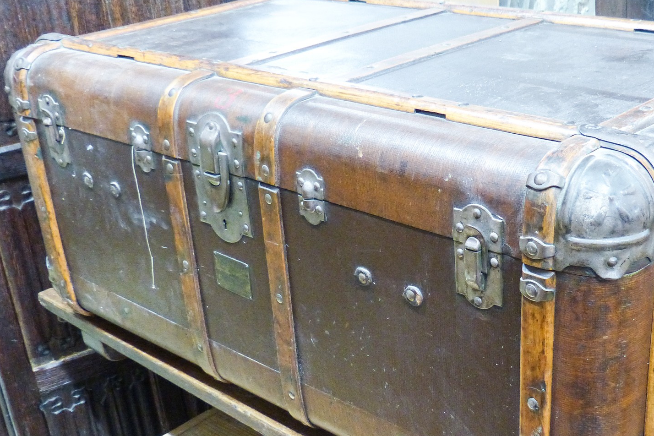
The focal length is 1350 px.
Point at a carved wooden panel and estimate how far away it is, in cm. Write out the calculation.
Pixel: (28, 270)
Edge pixels: (4, 182), (52, 356)
Apparent span = √((52 − 4)² + (356 − 182)²) = 180 px
Physical span ≈ 24.1 cm
Distance from the camera = focal length × physical span ÷ apparent span = 1350 × 24.1 ÷ 180 = 180.8 cm
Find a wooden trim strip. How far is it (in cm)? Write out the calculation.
Pixel: (348, 94)
Edge pixels: (63, 41), (573, 131)
Apparent span = √((573 − 63)² + (131 − 41)²) = 518 px
Physical span ≈ 49.4 cm
Distance from the camera = focal length × physical span ÷ apparent span = 1350 × 49.4 ÷ 518 = 128.7 cm
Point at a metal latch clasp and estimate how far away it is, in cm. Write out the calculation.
Pixel: (220, 176)
Edge pixels: (206, 113), (233, 242)
Apparent span = √((233 − 206)² + (242 − 113)²) = 132 px
Physical span ≈ 13.5 cm
Distance from the camera = focal length × physical span ÷ apparent span = 1350 × 13.5 ÷ 132 = 138.1 cm
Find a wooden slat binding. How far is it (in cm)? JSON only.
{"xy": [541, 347], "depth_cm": 118.3}
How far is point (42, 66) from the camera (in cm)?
157.1
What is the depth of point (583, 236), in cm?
113.1
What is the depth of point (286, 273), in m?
1.380
